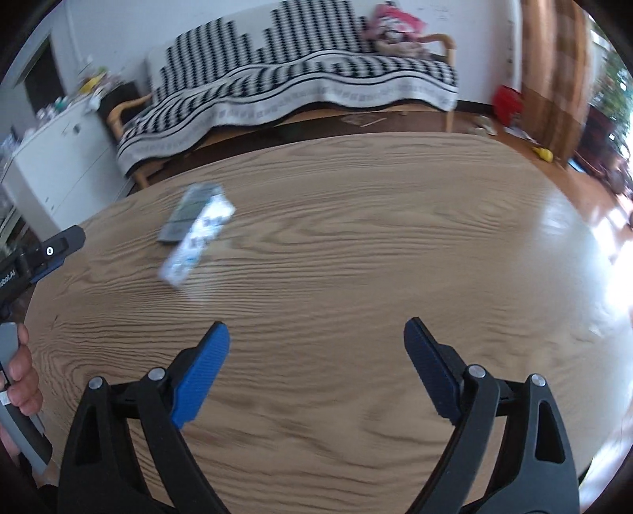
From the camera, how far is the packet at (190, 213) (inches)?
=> 10.8 inches.
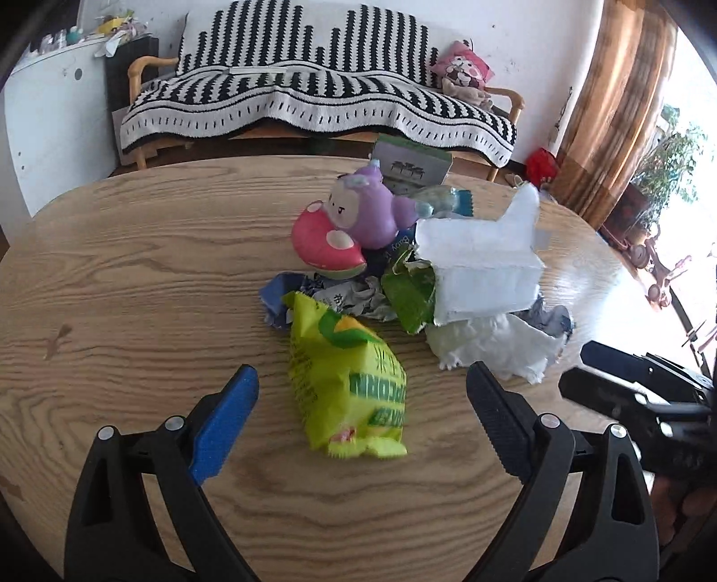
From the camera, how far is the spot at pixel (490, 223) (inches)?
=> 6.2 inches.
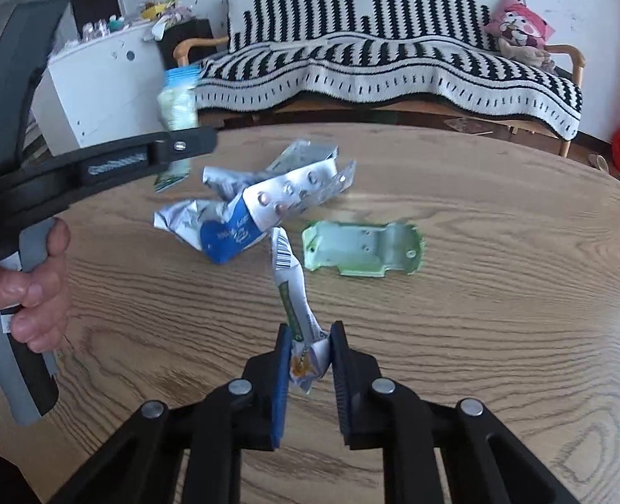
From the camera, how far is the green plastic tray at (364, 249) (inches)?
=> 7.6 inches.
